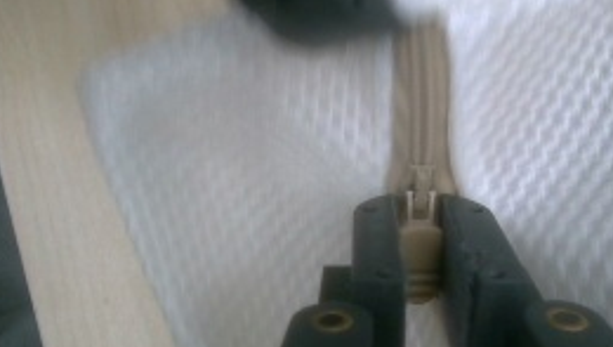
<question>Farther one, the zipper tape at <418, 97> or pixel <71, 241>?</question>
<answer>pixel <71, 241></answer>
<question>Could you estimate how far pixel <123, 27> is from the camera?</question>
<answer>17.3 centimeters</answer>
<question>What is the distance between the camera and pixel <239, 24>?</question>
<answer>16.8 centimeters</answer>
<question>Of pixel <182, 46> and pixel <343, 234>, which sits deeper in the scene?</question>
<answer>pixel <182, 46></answer>
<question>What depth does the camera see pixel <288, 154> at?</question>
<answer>15.4 centimeters</answer>
